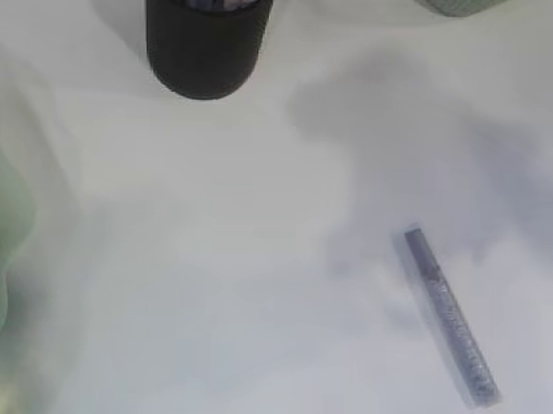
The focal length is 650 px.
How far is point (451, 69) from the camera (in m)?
0.490
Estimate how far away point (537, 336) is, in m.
0.459
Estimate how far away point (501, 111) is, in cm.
48.7
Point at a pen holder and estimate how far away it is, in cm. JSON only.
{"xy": [203, 52], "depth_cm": 40.8}
